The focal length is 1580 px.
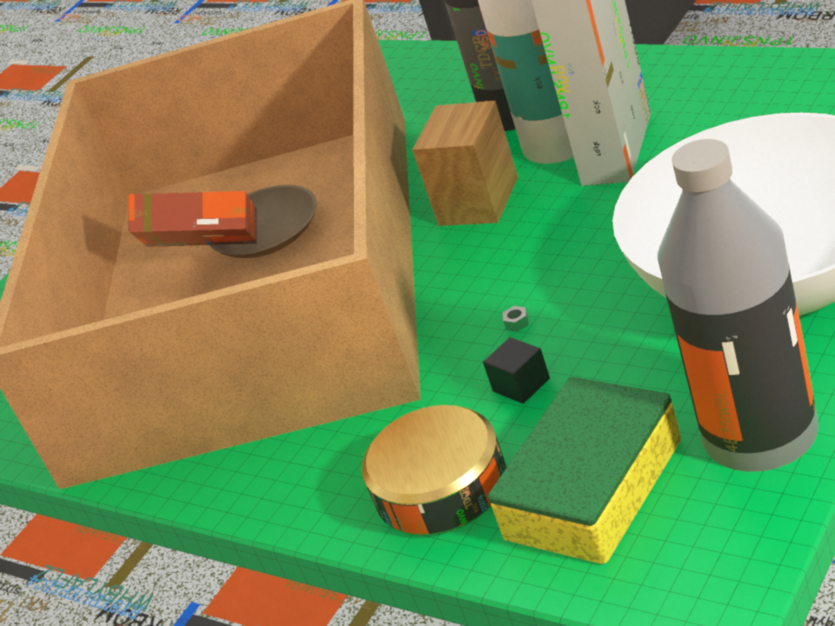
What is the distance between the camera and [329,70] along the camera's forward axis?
1.319 metres

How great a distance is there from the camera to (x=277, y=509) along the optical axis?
100.7 cm

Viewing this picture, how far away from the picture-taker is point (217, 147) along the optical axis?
1.359m

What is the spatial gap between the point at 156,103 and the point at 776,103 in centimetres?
51.1

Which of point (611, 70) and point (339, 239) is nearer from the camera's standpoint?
point (611, 70)

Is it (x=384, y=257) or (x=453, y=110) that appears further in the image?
(x=453, y=110)

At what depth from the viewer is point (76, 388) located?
3.400 ft

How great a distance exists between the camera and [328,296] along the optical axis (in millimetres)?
1000

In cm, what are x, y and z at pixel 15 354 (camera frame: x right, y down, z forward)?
(-26.0, 2.7, 101.8)

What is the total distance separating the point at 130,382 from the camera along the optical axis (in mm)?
1035

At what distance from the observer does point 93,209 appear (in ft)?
4.205

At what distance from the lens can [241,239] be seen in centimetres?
122.3

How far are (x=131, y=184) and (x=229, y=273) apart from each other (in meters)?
0.191

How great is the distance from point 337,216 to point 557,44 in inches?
9.55

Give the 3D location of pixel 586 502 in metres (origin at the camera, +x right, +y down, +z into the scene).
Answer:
(0.094, 0.106, 0.878)

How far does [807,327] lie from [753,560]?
0.645ft

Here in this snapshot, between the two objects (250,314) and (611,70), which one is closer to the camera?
(250,314)
